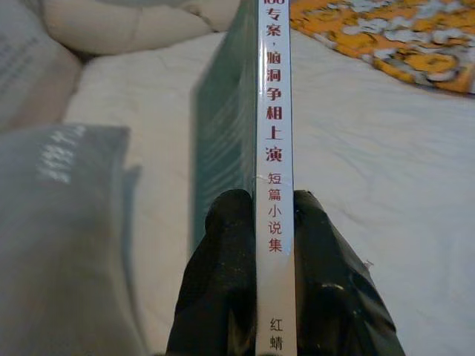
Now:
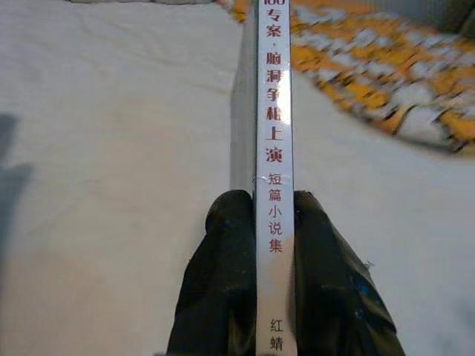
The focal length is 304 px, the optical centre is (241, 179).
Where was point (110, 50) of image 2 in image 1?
[186, 71]
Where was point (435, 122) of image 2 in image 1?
out of view
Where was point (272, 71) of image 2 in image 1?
moved
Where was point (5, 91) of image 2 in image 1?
[117, 112]
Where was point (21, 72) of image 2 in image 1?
[126, 98]
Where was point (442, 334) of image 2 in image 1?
out of view
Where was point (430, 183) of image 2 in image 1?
out of view
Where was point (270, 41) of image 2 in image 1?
moved
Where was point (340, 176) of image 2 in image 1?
[399, 137]
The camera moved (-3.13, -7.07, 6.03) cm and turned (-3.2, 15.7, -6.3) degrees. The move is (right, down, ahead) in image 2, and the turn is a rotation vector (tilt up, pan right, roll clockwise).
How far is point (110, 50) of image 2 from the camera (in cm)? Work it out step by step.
In image 1: (186, 71)
Lens distortion: small
Without the rotation = (186, 71) rotated by (3.2, -15.7, 6.3) degrees = (106, 30)
Parallax in y = 30 - 50 = -20 px
Pixels from centre = 30 - 179 = -149 px
Depth = (focal length · move down - pixels from centre · move ahead) / parallax = (304 · (-7.07) - (-149) · 6.03) / (-20) = (-2149.28 - (-898.47)) / (-20) = -1250.81 / (-20) = 62.5 cm
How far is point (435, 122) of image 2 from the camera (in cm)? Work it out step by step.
In image 1: out of view, so can't triangulate
Depth ≈ 55.6 cm
